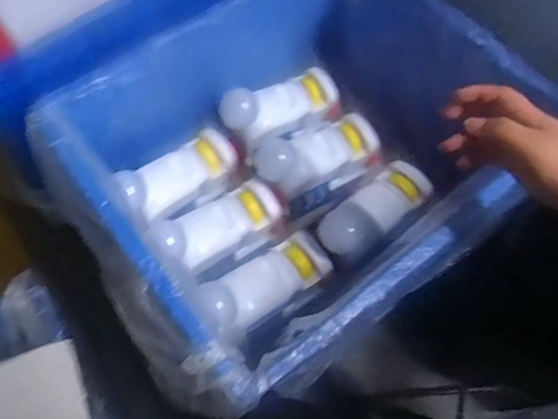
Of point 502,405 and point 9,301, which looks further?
point 502,405

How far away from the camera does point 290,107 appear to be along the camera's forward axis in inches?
29.50

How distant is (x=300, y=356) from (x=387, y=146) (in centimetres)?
50.8

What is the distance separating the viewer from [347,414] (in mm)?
686

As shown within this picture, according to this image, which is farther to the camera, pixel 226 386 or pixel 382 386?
pixel 382 386

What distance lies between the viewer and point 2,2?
57.5cm

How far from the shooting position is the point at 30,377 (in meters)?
0.61

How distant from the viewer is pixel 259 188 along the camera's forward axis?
64.3 cm

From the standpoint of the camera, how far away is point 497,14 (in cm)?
85.0

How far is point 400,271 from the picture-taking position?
17.94 inches

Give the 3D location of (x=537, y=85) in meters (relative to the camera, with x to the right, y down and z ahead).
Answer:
(0.306, -0.149, 0.592)

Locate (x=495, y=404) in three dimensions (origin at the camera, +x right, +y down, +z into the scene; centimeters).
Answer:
(41.3, 38.3, 90.9)

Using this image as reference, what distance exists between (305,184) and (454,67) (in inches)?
10.13

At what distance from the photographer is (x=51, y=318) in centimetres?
65.9

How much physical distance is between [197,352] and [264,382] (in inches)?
2.60

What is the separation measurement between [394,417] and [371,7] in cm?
62.7

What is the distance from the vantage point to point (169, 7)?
24.61 inches

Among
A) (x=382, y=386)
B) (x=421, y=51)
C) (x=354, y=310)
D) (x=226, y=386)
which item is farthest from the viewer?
(x=382, y=386)

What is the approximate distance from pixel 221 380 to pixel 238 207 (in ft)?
0.97

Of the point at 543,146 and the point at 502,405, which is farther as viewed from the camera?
the point at 502,405

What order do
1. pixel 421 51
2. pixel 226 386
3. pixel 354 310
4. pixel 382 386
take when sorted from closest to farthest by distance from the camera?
pixel 226 386
pixel 354 310
pixel 421 51
pixel 382 386

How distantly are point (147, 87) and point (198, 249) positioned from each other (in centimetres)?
26.9

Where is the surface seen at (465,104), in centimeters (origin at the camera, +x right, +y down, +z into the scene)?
(16.4, -9.4, 42.8)
